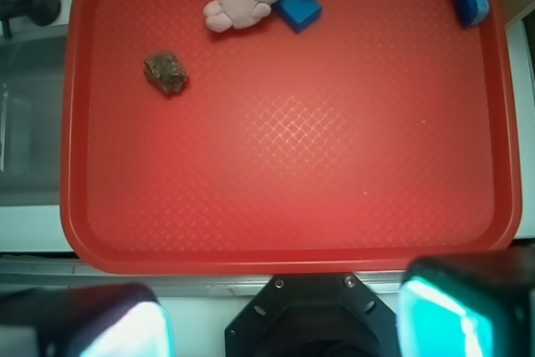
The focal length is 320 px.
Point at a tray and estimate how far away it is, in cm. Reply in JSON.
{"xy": [285, 207], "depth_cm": 28.4}
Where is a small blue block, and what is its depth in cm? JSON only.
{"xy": [300, 7], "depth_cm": 28.3}
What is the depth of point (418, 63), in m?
0.299
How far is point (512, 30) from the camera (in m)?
0.311
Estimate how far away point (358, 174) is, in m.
0.289
